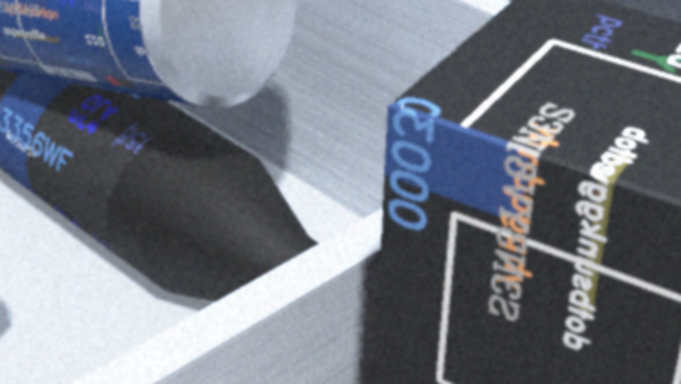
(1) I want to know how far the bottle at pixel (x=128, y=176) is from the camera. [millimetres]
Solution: 490 mm
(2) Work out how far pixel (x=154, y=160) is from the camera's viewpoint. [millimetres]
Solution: 488 mm
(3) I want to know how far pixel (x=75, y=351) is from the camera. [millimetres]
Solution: 488 mm
